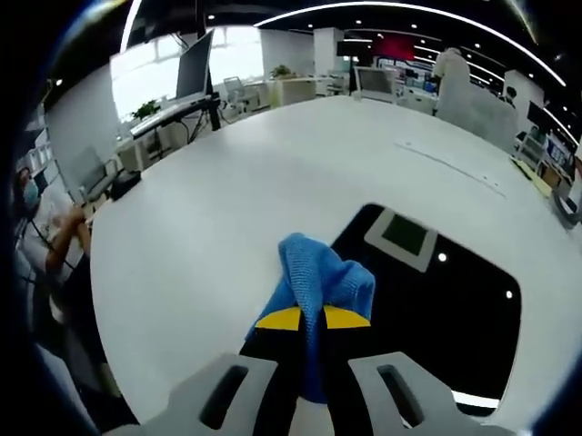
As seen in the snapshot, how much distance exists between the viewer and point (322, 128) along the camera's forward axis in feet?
1.358

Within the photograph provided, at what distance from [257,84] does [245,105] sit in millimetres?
573

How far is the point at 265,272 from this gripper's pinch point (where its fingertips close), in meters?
0.055

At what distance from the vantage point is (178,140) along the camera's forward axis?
8.108 ft

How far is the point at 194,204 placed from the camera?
0.764 feet

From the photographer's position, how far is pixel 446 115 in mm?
628

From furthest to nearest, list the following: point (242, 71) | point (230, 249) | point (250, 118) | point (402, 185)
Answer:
1. point (242, 71)
2. point (250, 118)
3. point (402, 185)
4. point (230, 249)

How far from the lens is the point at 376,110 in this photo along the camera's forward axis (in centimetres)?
59.9

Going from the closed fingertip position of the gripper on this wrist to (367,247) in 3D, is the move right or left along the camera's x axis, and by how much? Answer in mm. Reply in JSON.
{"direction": "right", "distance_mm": 48}

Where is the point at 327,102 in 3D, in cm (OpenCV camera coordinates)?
(10.8, -51.4, 69.7)

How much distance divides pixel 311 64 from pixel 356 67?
468.2 centimetres

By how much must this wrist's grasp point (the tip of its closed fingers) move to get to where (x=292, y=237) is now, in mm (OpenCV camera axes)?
(-19, -44, 15)

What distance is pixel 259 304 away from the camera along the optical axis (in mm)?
138

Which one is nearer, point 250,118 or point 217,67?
point 250,118

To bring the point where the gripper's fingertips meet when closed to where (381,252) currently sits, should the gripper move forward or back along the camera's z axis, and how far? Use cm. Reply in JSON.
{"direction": "forward", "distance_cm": 3.2}

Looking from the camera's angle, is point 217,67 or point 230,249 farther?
point 217,67

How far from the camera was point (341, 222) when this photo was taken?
0.194 m

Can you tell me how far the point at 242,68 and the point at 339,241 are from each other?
17.789 feet

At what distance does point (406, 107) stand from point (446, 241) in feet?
7.995

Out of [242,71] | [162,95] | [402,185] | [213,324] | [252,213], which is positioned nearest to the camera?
[213,324]

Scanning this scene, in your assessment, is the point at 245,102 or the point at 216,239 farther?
the point at 245,102

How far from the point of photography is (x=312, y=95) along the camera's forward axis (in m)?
3.477

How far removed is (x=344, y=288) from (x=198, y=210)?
0.204 m

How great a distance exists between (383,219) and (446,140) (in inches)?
18.60

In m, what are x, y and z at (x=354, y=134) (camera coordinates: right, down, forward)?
(0.113, -0.193, 0.380)

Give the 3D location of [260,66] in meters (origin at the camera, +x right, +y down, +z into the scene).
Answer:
(-1.130, -4.202, 3.801)

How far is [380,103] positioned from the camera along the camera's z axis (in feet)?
2.431
